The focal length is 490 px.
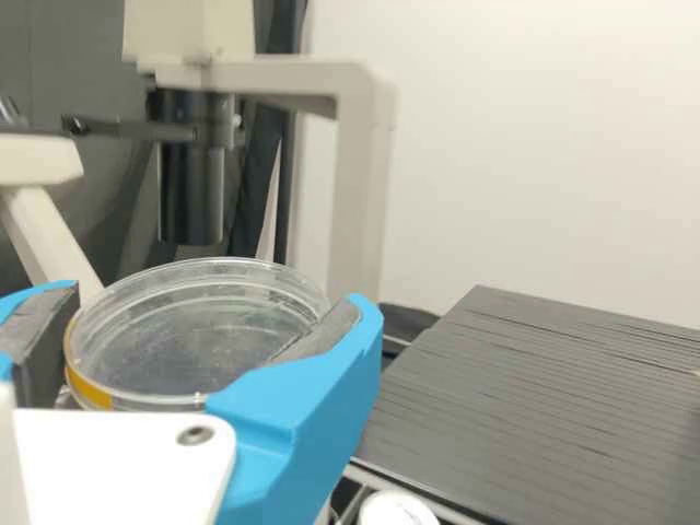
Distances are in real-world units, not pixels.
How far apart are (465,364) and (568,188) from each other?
0.648 metres

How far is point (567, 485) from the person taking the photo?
294 mm

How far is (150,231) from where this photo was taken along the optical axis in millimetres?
1045

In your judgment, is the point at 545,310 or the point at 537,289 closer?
the point at 545,310

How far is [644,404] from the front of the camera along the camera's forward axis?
41.2 cm

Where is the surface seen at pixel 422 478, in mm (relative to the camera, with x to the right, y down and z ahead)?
(42, 126, 288)

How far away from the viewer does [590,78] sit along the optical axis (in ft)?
3.008

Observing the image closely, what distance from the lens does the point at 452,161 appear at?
3.456ft

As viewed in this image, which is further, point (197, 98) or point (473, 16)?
point (473, 16)

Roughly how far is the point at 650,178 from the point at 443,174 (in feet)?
1.258

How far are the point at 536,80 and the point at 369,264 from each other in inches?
32.23

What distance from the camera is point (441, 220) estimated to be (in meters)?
1.086

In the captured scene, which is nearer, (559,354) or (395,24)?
(559,354)

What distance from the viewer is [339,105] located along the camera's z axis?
28.0 cm

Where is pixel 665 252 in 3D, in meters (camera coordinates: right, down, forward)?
(0.585, -0.018, 0.918)

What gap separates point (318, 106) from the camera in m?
0.314

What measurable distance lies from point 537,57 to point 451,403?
807 millimetres
